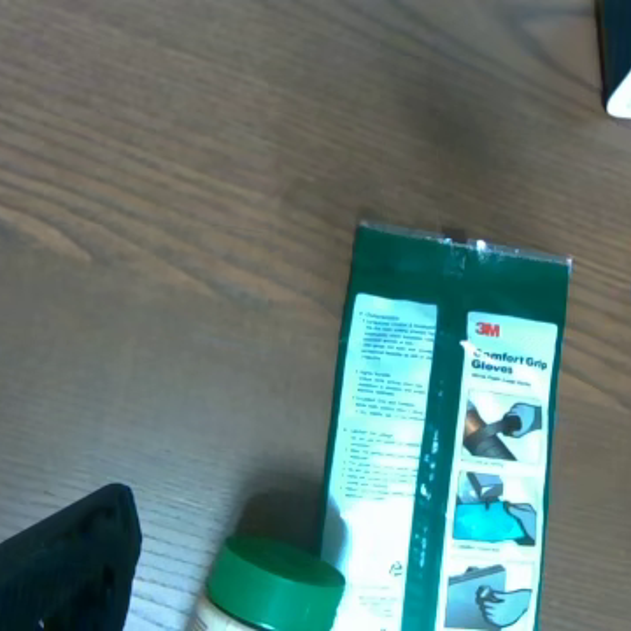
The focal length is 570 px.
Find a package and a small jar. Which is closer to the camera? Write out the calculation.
Package: pixel (456, 305), depth ≈ 35.2 cm
Small jar: pixel (272, 588), depth ≈ 25.4 cm
Comparison: 25.4 < 35.2
Answer: small jar
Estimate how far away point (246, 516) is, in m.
0.319
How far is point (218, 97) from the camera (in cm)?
35.0
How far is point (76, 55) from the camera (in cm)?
33.8
